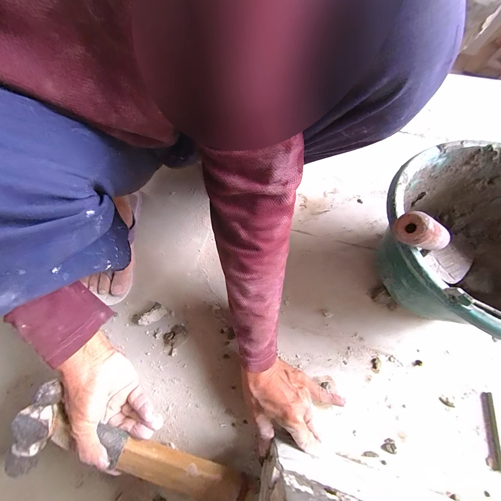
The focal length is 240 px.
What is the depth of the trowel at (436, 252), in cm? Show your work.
Opposite edges: (400, 215), (466, 274)
Real span ≈ 11.3 cm
Span in the image = √((466 - 400)² + (274 - 215)²) = 89 px
Distance from the camera = focal length · real span / span in the image = 240 · 11.3 / 89 = 30.5 cm
